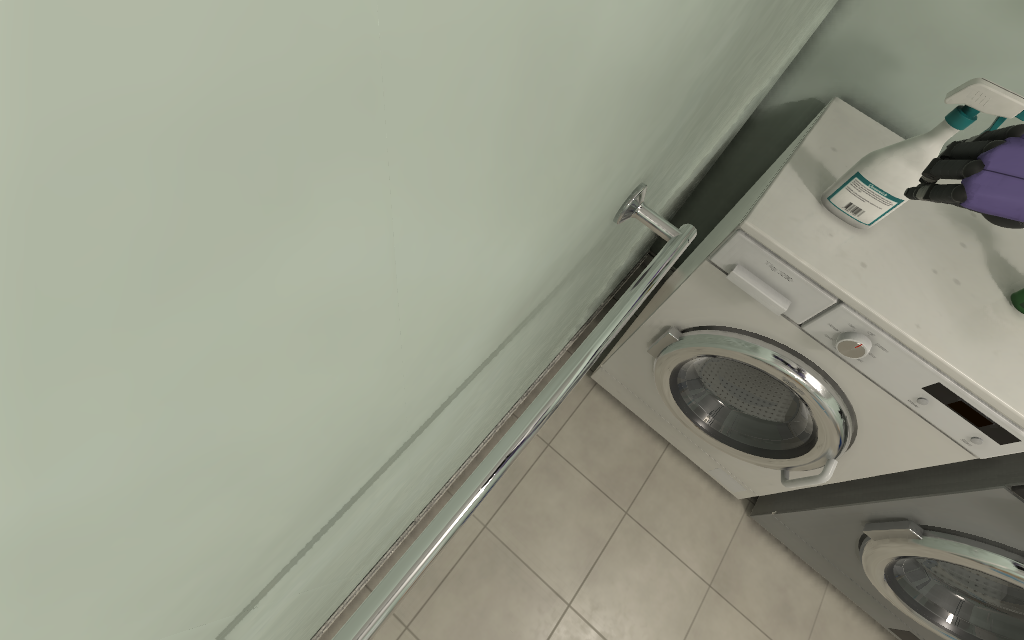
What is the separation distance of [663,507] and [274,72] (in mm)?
1558

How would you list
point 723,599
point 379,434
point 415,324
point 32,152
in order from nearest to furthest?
point 32,152
point 415,324
point 379,434
point 723,599

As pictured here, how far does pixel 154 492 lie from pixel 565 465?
4.518ft

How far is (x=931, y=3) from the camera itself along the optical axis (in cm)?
90.2

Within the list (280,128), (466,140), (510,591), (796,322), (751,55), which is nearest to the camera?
(280,128)

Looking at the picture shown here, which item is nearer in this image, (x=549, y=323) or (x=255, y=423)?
(x=255, y=423)

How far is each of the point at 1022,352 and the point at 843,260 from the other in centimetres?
33.9

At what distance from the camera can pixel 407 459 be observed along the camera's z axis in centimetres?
43.1

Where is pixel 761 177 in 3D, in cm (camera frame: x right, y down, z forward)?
(69.1, -39.4, 126.0)

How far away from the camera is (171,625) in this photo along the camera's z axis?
0.669 ft

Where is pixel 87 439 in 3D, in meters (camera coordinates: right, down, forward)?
(-0.084, 0.024, 0.090)

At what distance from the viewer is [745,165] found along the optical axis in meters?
1.338

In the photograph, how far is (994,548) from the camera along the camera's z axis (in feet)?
2.933

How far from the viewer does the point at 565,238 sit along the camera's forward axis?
1.098 feet

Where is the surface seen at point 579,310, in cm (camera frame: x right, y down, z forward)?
(14.1, -2.0, 95.3)

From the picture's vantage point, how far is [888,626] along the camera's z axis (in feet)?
4.369

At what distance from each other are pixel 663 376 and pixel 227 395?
1.184 m

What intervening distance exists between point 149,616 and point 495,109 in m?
0.226

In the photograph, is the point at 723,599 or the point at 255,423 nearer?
the point at 255,423

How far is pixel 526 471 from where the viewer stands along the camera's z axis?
1.381 metres

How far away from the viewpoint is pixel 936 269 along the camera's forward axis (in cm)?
85.2

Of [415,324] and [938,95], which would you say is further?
[938,95]

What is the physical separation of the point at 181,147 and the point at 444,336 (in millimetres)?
185
